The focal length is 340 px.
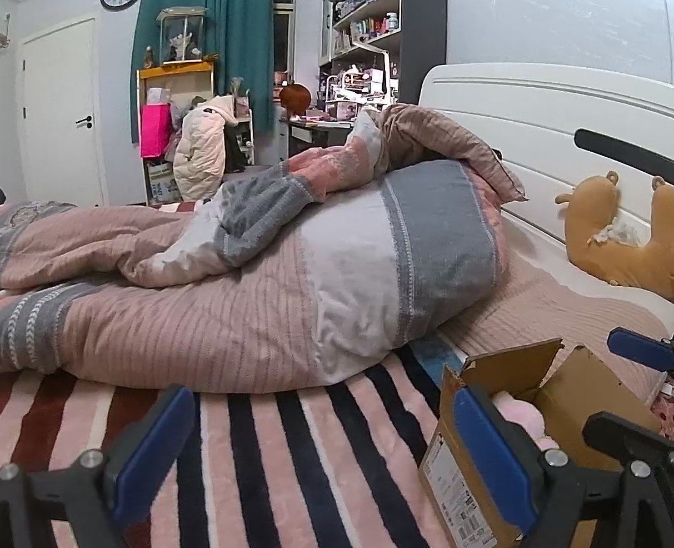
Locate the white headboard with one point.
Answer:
(603,138)

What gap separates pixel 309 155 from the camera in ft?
2.16

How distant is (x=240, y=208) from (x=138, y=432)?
0.53 metres

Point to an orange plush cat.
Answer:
(628, 263)

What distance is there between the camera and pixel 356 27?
1865mm

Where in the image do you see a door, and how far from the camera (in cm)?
[59,110], 199.6 cm

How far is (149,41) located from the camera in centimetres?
196.4

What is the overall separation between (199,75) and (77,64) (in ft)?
3.96

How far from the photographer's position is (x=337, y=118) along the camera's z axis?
1584 millimetres

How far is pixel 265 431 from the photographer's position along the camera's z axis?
38.8 cm

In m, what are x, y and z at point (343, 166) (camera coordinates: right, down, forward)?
(0.011, -0.184, 0.565)

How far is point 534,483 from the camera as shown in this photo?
6.2 centimetres

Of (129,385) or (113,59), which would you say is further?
(113,59)

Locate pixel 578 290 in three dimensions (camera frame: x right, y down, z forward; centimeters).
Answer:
(50.1, 2.7, 57.9)

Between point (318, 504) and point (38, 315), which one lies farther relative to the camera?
point (38, 315)

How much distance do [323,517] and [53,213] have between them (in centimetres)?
76.4

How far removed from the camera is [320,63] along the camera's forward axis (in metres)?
2.57

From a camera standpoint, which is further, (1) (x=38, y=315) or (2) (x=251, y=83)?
(2) (x=251, y=83)

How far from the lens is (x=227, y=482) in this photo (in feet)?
1.03

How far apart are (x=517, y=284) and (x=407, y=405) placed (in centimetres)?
34.4
